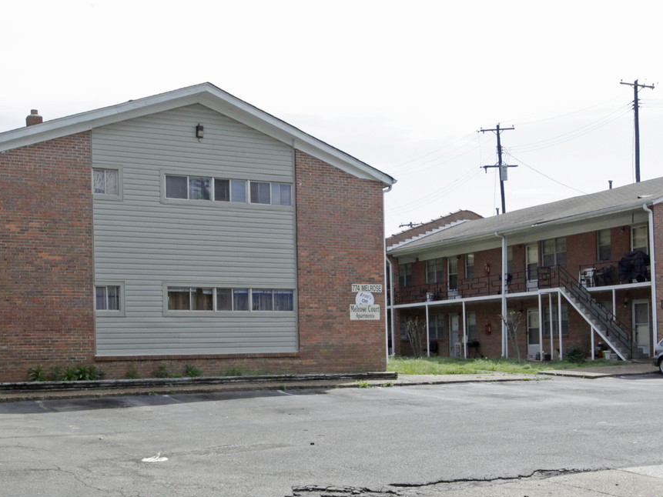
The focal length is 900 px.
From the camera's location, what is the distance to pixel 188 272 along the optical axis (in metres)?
22.1

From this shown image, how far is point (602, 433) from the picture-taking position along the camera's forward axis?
12.8 meters

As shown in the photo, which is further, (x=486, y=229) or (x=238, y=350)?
(x=486, y=229)

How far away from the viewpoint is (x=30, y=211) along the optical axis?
20563mm

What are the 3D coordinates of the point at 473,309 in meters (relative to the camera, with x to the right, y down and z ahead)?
(6.66, 2.86, 41.65)

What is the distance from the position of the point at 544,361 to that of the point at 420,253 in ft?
43.1

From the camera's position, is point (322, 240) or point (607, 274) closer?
point (322, 240)

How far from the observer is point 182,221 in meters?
22.1

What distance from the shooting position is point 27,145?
2065 centimetres

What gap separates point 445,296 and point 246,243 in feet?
71.4

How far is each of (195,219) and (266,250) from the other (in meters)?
1.95

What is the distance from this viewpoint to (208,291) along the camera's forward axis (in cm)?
2239

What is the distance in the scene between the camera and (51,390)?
19993 millimetres

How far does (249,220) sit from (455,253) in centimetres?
2225

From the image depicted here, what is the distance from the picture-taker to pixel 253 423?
1479 centimetres

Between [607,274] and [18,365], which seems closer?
[18,365]

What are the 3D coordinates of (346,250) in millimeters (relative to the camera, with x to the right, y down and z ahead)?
(391, 51, 23720)

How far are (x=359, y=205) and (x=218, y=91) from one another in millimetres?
4735

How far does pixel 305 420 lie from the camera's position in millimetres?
15173

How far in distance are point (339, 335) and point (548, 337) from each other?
632 inches

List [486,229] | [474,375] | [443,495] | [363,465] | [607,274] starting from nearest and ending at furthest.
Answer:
[443,495] < [363,465] < [474,375] < [607,274] < [486,229]

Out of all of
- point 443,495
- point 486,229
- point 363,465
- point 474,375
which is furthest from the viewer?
point 486,229

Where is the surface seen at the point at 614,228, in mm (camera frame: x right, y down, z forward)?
(10715, -743, 33508)
